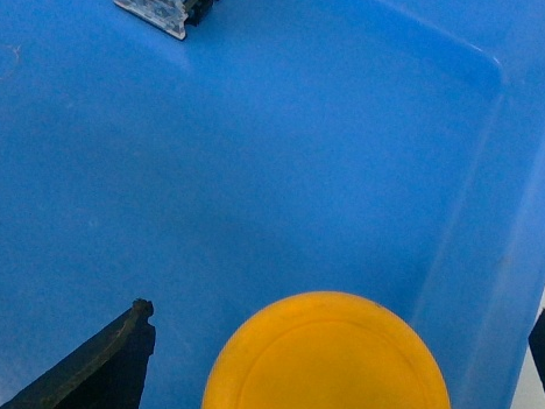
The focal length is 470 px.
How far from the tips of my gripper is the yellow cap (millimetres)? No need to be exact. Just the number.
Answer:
30
